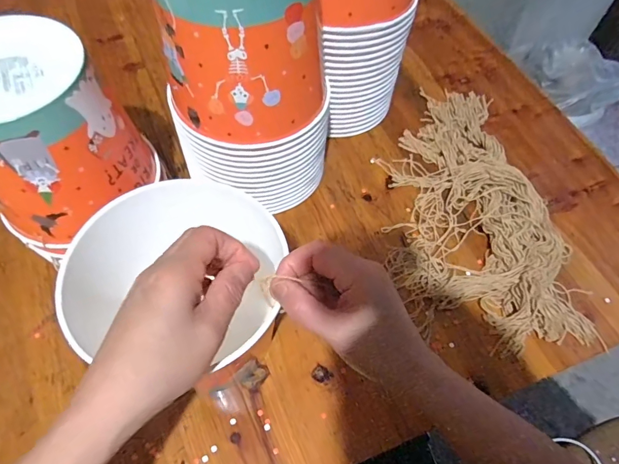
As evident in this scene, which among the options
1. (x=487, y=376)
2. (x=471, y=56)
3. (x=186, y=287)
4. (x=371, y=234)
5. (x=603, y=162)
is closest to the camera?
(x=186, y=287)

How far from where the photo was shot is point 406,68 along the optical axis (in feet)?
2.094

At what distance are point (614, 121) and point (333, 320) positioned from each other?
2040 mm

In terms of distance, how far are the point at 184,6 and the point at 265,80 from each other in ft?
0.248

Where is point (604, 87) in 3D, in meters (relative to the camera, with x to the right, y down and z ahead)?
(0.772, -0.371, 1.076)

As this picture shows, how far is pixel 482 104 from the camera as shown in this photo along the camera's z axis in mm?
589

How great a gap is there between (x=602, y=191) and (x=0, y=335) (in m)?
0.716

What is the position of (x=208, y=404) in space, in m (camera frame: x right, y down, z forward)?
(-0.096, 0.165, 0.362)

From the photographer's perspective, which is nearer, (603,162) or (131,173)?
(131,173)

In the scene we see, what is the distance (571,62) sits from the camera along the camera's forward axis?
1.097m

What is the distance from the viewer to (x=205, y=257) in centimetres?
23.9

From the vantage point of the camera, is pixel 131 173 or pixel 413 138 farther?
pixel 413 138

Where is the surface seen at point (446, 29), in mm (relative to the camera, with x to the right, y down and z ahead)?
(232, -337, 706)

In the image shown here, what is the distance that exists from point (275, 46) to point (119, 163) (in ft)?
0.583

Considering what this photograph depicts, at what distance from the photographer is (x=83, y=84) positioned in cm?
33.1

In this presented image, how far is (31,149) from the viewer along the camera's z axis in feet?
1.033

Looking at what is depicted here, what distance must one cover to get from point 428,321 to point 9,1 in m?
0.812

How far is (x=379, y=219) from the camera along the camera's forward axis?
48.5cm

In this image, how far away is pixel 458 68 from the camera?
2.128 ft

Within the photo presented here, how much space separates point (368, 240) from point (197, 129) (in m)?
0.220

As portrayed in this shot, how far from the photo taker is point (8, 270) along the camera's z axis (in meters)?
0.432

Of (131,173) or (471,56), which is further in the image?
(471,56)

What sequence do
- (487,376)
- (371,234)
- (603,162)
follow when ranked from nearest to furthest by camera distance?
(487,376) < (371,234) < (603,162)
